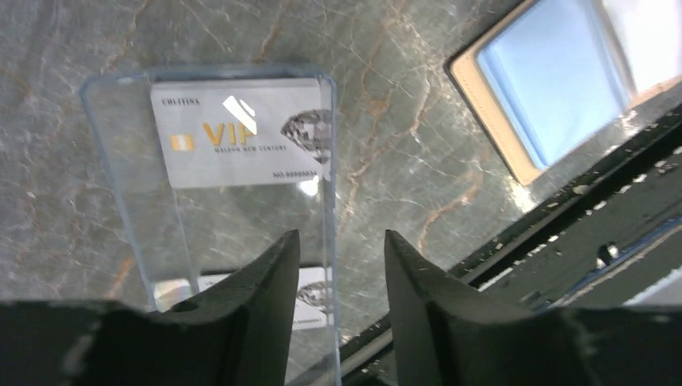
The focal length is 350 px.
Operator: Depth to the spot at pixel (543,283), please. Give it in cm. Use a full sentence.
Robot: From the lens, the spot at pixel (543,283) is about 28.8cm away.
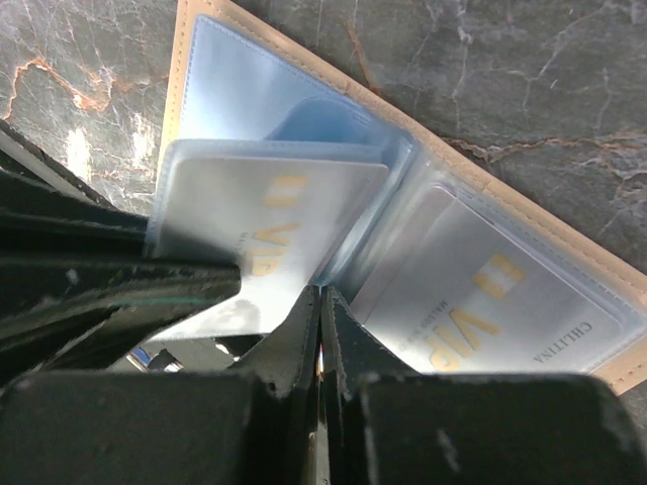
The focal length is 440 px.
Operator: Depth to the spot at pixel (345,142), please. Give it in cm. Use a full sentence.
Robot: From the lens, the spot at pixel (345,142) is about 11.7cm away.
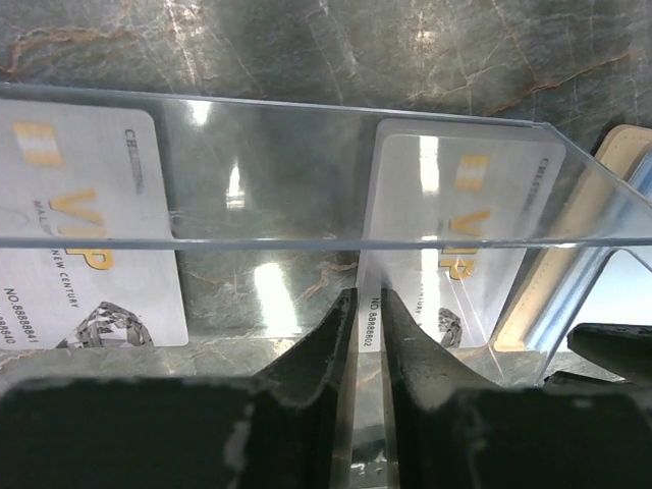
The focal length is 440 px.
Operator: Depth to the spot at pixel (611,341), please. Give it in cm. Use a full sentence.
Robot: From the lens, the spot at pixel (611,341) is about 12.5cm away.
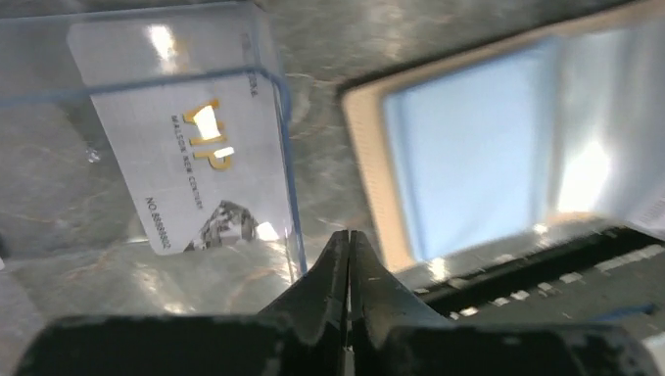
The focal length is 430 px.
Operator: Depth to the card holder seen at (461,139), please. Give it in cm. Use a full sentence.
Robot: From the lens, the card holder seen at (461,139) is about 16.6cm away.
